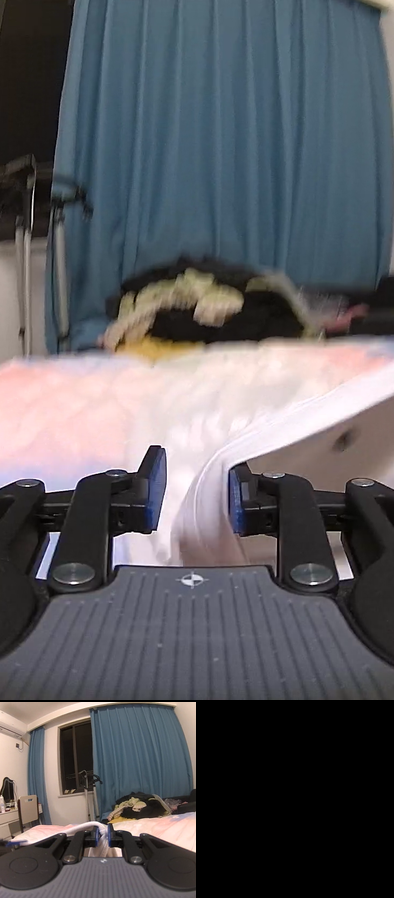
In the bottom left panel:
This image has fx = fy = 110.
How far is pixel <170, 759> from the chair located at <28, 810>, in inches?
87.0
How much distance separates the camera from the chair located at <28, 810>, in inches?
48.5
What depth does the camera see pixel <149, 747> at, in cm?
150.7
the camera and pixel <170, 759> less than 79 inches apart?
yes
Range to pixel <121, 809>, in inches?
55.3
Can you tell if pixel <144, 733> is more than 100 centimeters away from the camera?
yes
